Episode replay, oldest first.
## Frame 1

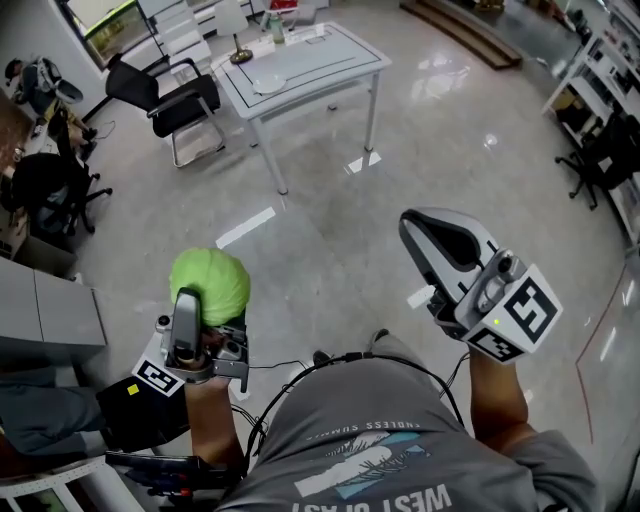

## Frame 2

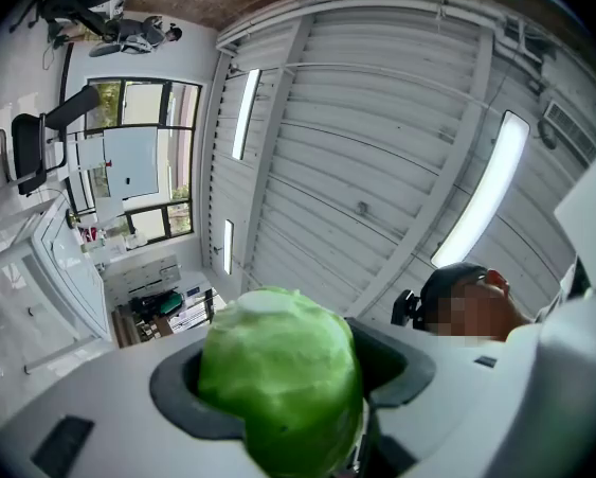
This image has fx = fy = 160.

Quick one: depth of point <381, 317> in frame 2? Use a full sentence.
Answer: In camera coordinates, point <381, 317> in frame 2 has a depth of 1.70 m.
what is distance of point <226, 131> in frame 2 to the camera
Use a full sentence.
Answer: Seen from the camera, point <226, 131> in frame 2 lies at a depth of 2.55 m.
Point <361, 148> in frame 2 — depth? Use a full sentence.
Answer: The distance between the lens and point <361, 148> in frame 2 is 1.38 m.
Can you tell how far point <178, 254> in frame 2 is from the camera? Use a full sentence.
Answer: Looking through the camera, point <178, 254> in frame 2 is about 3.61 m away.
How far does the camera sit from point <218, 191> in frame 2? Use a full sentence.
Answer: The estimated depth of point <218, 191> in frame 2 from the camera is 3.15 m.
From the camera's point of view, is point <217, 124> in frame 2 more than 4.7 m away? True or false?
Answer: False.
